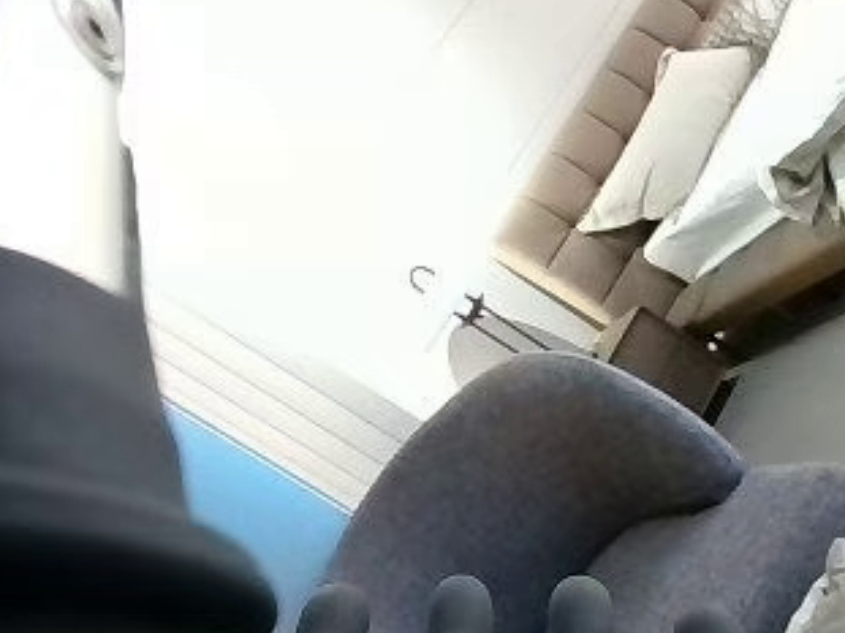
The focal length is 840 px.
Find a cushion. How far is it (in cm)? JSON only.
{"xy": [699, 88], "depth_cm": 275.5}
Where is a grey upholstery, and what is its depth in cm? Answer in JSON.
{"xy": [561, 468], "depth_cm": 136.9}
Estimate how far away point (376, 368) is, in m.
2.685
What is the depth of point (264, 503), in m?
1.623
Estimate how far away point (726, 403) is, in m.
2.547
